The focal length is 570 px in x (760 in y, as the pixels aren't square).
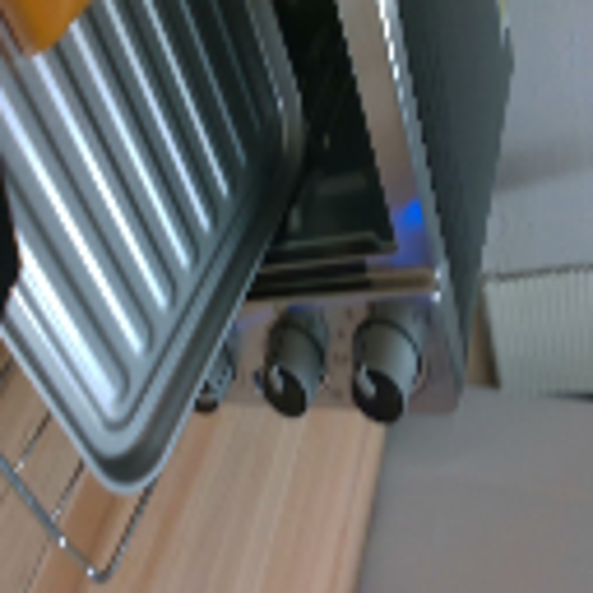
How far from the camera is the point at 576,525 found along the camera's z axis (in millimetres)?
605

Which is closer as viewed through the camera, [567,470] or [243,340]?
[243,340]

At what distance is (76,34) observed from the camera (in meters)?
0.25

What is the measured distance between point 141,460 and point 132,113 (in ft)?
0.40

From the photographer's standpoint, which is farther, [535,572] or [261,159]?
[535,572]

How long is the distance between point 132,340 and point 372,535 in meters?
0.45

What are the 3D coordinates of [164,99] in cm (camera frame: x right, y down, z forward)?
(-6.8, -7.5, 29.5)

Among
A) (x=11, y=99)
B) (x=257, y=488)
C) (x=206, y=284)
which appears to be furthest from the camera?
(x=257, y=488)

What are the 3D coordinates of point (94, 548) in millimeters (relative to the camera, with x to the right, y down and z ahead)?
(-118, 111, 338)

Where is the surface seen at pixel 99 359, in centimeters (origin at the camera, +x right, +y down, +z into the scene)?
(-8.7, 2.1, 25.3)

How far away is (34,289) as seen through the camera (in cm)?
23.0

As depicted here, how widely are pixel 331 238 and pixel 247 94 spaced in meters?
0.09

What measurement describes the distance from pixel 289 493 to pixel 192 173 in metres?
0.28

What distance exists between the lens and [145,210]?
28.1 centimetres

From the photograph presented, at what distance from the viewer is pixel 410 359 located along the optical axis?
0.30 metres

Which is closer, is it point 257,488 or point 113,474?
point 113,474

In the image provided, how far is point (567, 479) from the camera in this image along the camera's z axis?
0.64 m

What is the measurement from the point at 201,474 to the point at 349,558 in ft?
0.78

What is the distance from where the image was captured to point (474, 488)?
2.145 ft

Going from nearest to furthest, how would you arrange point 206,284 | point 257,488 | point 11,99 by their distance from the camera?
point 11,99 < point 206,284 < point 257,488

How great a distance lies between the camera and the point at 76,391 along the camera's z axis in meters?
0.24

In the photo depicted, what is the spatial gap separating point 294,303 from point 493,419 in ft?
1.52

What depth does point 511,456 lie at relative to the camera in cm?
67.0
